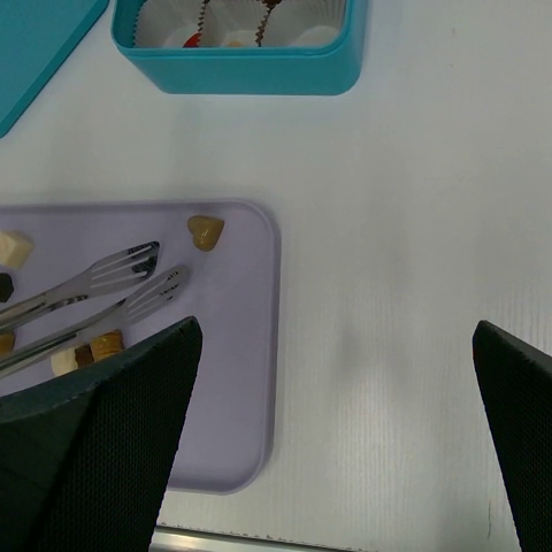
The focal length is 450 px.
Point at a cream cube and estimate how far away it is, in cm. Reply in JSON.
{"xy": [10, 247], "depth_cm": 37.1}
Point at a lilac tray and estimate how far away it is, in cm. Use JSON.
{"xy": [230, 293], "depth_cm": 35.1}
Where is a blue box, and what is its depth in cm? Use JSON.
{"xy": [286, 71], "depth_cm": 33.0}
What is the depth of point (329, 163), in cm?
35.3
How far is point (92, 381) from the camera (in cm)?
9.1
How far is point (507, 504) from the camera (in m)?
0.301
